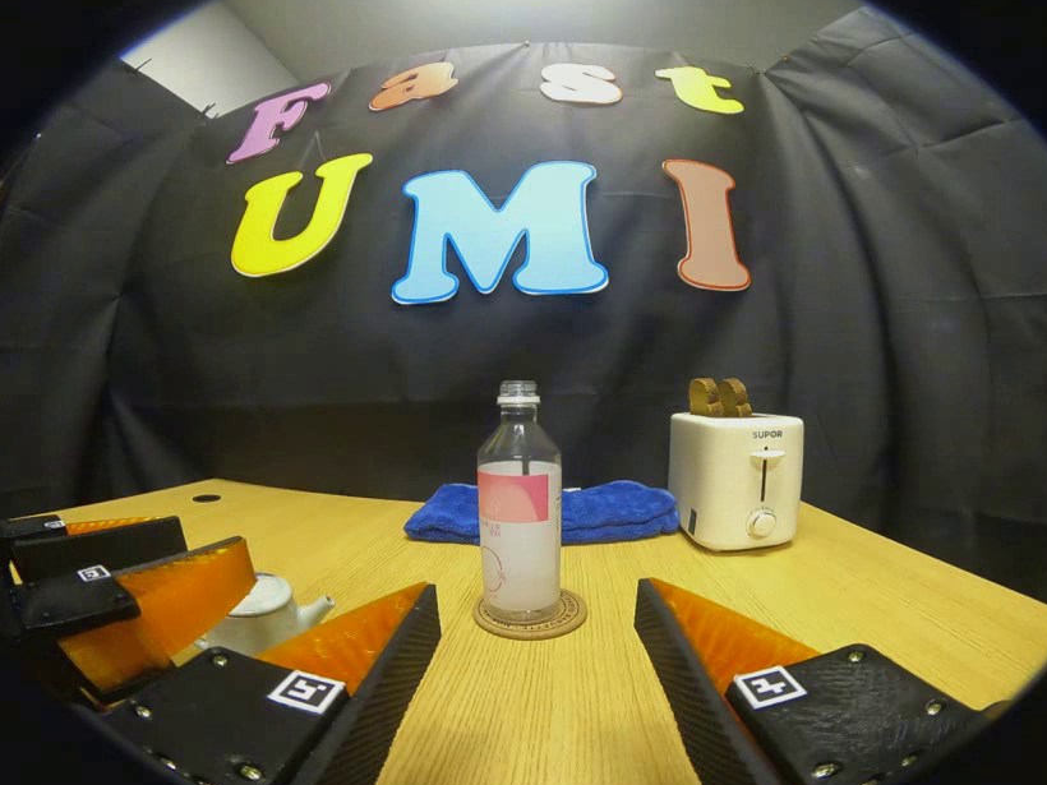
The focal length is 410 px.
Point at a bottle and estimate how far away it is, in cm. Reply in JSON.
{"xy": [516, 460], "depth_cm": 24.9}
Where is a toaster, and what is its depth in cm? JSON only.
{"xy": [732, 453], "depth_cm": 36.8}
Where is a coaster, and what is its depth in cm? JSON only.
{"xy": [573, 610], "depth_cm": 27.3}
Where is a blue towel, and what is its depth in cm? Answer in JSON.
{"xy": [618, 511], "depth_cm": 46.3}
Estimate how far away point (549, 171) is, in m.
0.628
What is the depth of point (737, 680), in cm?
6.3
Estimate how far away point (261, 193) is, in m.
0.662
